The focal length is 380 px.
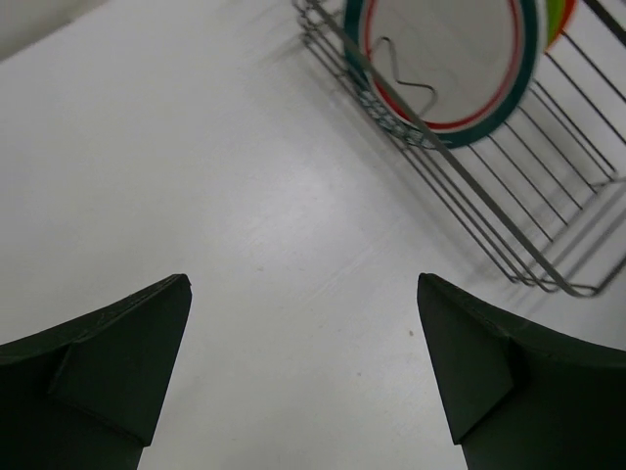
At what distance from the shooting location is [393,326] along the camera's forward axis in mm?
407

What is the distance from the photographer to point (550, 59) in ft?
1.61

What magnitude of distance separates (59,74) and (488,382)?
1.568ft

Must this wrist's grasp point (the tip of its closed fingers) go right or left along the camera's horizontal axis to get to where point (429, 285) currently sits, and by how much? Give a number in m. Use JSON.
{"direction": "right", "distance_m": 0.046}

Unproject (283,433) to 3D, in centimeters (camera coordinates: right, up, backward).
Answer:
(-3.2, -18.8, -37.1)

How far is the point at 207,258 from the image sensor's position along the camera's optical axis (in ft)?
1.27

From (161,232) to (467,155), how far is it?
0.35 m

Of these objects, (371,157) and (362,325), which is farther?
(371,157)

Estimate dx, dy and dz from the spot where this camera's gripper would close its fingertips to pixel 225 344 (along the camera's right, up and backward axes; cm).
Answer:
(-8.3, -8.6, -22.7)

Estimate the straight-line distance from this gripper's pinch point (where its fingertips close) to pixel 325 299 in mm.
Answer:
255

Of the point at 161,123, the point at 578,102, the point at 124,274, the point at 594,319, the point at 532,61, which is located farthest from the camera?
the point at 578,102

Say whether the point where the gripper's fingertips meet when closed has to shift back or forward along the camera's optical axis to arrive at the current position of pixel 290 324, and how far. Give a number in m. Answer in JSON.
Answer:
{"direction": "forward", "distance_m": 0.240}

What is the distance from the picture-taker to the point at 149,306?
11.6 centimetres

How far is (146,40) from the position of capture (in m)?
0.41

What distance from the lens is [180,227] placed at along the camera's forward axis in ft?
1.27

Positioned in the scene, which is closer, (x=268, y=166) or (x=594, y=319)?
(x=268, y=166)

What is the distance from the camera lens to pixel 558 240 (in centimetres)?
45.8

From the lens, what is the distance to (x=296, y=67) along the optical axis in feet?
1.44

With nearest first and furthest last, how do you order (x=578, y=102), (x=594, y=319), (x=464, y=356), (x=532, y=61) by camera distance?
(x=464, y=356) → (x=532, y=61) → (x=594, y=319) → (x=578, y=102)

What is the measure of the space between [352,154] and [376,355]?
0.22m

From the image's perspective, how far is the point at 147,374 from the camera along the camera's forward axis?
11.4 centimetres

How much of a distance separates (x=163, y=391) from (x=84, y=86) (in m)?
0.39

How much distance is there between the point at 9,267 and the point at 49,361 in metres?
0.37

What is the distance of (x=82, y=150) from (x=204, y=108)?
130mm

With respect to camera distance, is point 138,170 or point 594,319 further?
point 594,319

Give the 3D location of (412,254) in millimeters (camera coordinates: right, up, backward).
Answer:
(107, -15, -425)

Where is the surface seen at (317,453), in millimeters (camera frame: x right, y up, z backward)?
(2, -209, -373)
